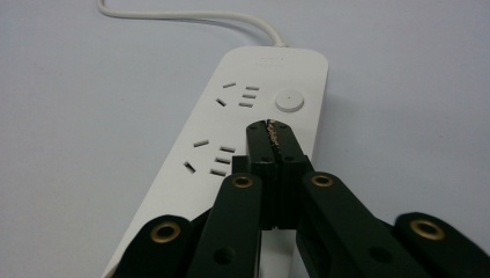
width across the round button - 0.014 metres.
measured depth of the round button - 0.128 metres.
